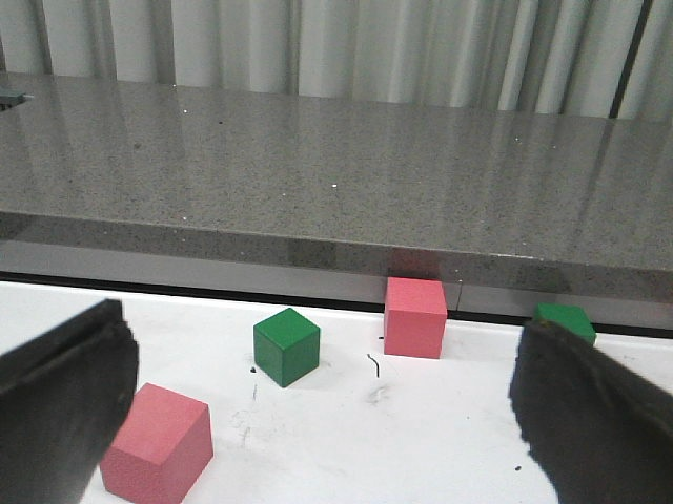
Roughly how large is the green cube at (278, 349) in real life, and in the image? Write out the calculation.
Physical size ≈ 7.4 cm
Edge pixels: (256, 364), (317, 326)
Size in the image = √((317 − 256)² + (364 − 326)²) = 72 px
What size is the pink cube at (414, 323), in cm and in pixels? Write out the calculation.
Physical size ≈ 8.2 cm
Edge pixels: (411, 356), (418, 280)
Size in the image = √((418 − 411)² + (356 − 280)²) = 76 px
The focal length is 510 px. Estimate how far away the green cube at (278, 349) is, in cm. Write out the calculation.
Distance from the camera = focal length × physical size ÷ size in the image = 510 × 7.4 ÷ 72 = 52.4 cm
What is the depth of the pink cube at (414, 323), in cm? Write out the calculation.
Distance from the camera = focal length × physical size ÷ size in the image = 510 × 8.2 ÷ 76 = 55.0 cm
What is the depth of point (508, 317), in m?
0.61
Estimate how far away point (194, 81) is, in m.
1.15
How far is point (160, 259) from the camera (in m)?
0.61
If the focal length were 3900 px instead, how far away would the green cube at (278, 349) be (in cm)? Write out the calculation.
Distance from the camera = focal length × physical size ÷ size in the image = 3900 × 7.4 ÷ 72 = 400.8 cm
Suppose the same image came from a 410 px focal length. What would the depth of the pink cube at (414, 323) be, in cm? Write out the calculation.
Distance from the camera = focal length × physical size ÷ size in the image = 410 × 8.2 ÷ 76 = 44.2 cm
